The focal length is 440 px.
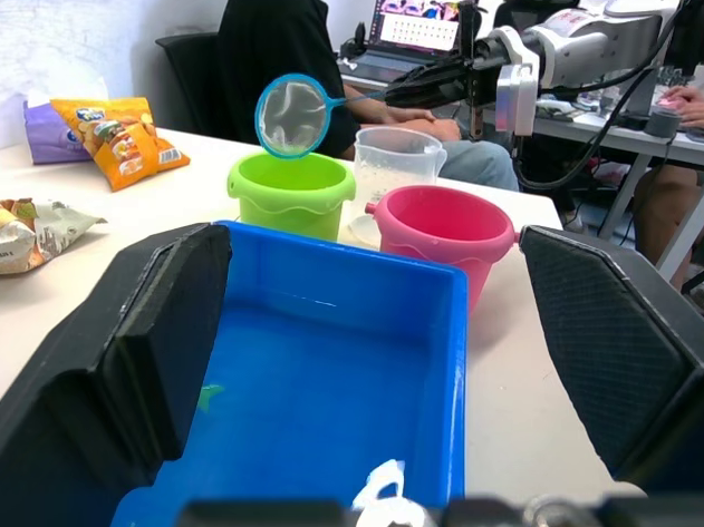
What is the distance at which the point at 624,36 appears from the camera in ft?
1.237

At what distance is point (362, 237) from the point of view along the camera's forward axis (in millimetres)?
456

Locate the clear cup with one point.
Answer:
(398, 162)

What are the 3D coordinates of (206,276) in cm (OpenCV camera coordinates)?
(-2.7, 0.3, 8.1)

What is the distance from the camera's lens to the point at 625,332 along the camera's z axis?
0.210 ft

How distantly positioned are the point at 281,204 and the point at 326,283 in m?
0.079

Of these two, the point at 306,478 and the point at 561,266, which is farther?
the point at 306,478

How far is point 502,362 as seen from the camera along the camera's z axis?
345 mm

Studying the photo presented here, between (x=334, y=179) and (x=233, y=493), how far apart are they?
284mm

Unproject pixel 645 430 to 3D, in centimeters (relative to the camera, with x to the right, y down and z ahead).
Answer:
(4.2, 2.4, 6.2)

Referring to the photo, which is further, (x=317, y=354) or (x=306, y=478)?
(x=317, y=354)

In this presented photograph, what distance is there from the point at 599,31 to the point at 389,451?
15.46 inches

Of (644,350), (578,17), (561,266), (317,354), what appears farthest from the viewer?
(578,17)

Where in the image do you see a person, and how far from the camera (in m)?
[273,49], 0.906 m

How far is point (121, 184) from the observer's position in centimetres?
54.3

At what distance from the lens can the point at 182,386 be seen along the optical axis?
69mm

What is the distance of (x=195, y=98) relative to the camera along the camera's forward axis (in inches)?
34.96

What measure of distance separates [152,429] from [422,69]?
1.402 ft

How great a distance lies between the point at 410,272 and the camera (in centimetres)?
30.5
